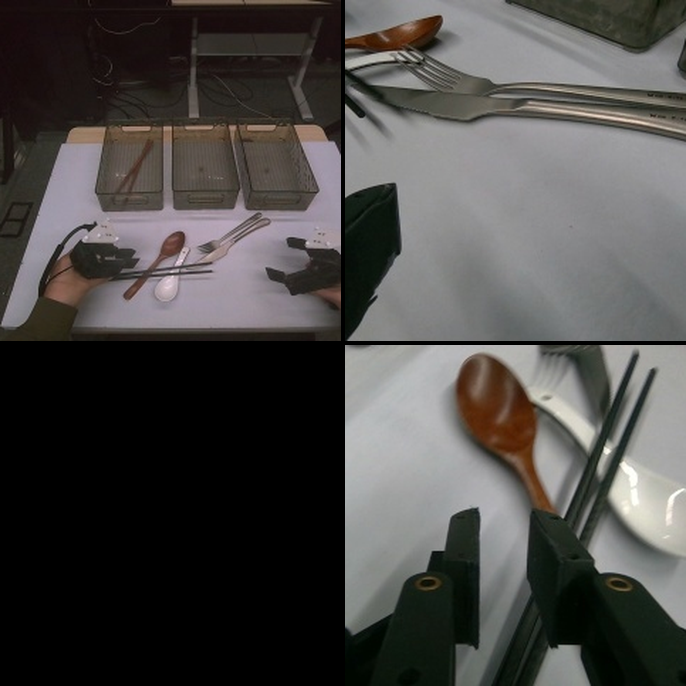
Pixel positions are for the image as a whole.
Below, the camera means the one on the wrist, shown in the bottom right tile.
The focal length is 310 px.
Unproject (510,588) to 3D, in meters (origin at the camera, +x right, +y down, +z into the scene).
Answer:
(-0.003, 0.032, 0.137)

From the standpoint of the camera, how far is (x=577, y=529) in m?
0.157

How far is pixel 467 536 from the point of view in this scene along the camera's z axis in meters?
0.085

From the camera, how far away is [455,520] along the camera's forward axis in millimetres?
93

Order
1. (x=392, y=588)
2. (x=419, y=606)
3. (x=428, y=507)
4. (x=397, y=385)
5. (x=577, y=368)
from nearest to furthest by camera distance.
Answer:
1. (x=419, y=606)
2. (x=392, y=588)
3. (x=428, y=507)
4. (x=397, y=385)
5. (x=577, y=368)

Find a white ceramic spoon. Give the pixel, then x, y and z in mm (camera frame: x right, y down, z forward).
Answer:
(673,516), at (76, 0, 160)

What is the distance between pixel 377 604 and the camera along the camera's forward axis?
121mm

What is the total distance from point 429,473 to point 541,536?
89mm

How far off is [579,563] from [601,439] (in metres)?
0.114

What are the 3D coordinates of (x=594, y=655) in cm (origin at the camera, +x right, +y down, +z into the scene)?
(1.7, 3.1, 7.1)

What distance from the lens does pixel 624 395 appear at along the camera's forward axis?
20.8 cm

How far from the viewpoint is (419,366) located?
0.189 m

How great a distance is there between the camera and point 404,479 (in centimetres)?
15.0

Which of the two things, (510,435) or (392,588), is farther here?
(510,435)

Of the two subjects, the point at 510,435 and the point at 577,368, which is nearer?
the point at 510,435

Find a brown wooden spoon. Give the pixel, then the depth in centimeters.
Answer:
(499,405), 16.9 centimeters

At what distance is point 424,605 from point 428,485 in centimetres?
10.1

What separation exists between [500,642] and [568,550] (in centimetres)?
6.7

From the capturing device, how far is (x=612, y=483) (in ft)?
0.530
